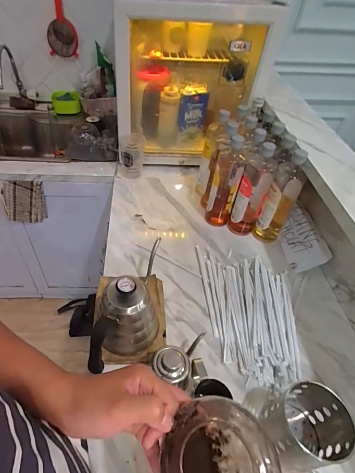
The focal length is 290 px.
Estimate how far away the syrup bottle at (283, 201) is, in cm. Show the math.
Edge pixels: (302, 149), (262, 242)
Actual span ≈ 26.3 cm
Span in pixels = sqrt((302 - 262)^2 + (242 - 149)^2) = 101 px
Distance from the camera = focal length * actual span / span in pixels = 290 * 26.3 / 101 = 75.5 cm
